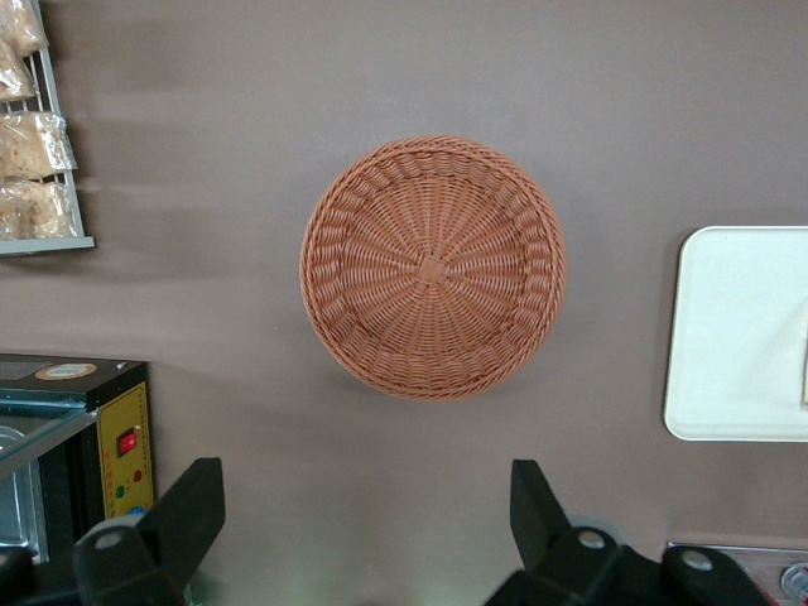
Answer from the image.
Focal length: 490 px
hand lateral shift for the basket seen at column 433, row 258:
right by 4.5 cm
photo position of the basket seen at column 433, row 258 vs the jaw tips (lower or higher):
higher
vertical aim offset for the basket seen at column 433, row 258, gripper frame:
up by 4.3 cm
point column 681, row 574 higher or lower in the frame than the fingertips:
lower
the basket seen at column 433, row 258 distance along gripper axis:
42.5 cm
